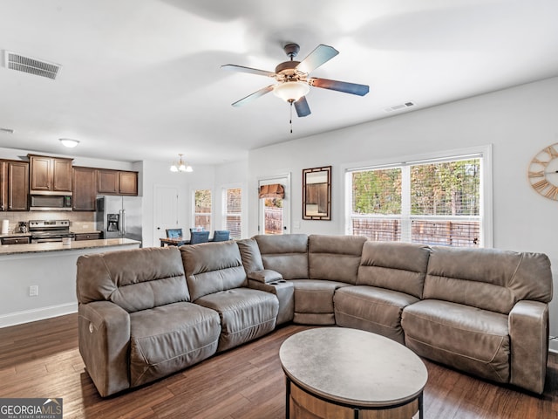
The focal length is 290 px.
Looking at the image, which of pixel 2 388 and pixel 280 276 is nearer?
pixel 2 388

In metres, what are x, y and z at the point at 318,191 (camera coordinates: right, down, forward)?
(0.67, -0.30, 4.97)

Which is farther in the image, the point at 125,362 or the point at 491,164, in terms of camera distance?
the point at 491,164

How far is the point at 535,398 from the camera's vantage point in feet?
7.03

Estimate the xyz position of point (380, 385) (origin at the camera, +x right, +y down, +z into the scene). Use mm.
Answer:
(533, 921, 1539)

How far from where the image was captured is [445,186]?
12.2 ft

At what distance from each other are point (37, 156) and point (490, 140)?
25.8ft

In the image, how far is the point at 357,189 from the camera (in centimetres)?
461

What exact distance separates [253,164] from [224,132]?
1.42m

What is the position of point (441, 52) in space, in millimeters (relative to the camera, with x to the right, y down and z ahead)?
(1365, -1313, 2463)

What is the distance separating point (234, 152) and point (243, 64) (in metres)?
3.89

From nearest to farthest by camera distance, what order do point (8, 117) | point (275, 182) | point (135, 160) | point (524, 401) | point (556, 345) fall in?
point (524, 401), point (556, 345), point (8, 117), point (275, 182), point (135, 160)

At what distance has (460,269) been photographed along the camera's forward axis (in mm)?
2951

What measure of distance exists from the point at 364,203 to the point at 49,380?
4085mm

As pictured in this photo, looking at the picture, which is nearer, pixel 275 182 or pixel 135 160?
pixel 275 182

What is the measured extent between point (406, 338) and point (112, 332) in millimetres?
2510

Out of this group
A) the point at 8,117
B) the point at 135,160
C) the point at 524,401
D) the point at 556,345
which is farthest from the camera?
the point at 135,160

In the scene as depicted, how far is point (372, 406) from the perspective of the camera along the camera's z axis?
1415 millimetres

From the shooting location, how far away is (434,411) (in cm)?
200

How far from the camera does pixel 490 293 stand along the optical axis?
273 centimetres

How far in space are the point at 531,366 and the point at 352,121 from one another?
11.1 ft

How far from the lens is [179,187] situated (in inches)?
322

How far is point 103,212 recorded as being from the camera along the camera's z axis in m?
6.70
